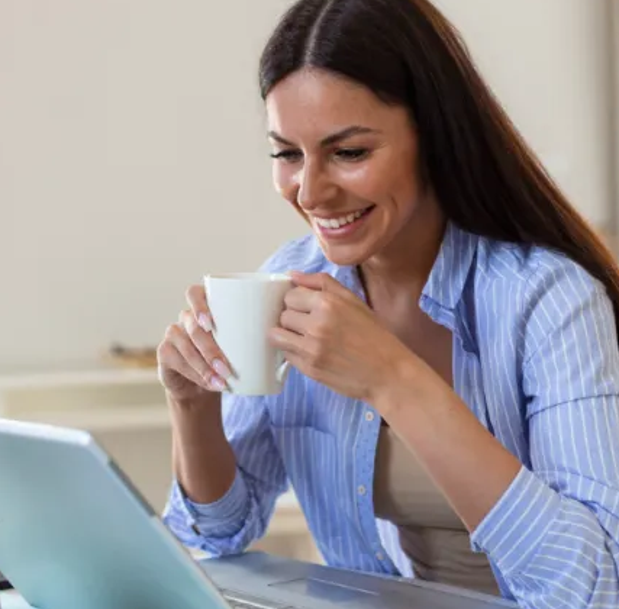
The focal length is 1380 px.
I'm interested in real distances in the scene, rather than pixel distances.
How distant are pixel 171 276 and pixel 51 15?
70 centimetres

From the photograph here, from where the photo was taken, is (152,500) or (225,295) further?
(152,500)

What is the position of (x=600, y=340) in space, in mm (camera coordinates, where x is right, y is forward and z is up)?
(252, 1205, -31)

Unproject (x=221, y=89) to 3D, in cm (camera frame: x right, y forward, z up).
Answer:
(-22, 348, 54)

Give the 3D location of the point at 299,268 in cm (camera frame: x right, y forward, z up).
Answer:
(-1, 153, 4)

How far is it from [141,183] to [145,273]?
0.22m

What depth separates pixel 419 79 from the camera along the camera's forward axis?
1299mm

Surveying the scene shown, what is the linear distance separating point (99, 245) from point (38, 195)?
194mm

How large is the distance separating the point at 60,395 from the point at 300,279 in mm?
2173

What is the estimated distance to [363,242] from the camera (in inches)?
52.1

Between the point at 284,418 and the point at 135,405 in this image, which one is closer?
the point at 284,418

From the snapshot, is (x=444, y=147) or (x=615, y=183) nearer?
(x=444, y=147)

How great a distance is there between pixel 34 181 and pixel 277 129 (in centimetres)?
206

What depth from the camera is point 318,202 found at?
50.3 inches

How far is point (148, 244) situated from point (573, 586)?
8.13 feet

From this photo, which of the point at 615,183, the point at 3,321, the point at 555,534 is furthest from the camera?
the point at 615,183

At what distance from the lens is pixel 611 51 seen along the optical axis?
410 centimetres

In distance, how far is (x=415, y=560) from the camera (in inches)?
58.2

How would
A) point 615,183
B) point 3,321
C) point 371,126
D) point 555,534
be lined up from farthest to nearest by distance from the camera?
1. point 615,183
2. point 3,321
3. point 371,126
4. point 555,534

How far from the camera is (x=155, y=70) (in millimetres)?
3399

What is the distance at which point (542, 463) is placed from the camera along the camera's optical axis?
115cm

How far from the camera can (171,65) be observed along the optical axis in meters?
3.42

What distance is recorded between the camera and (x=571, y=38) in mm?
4059
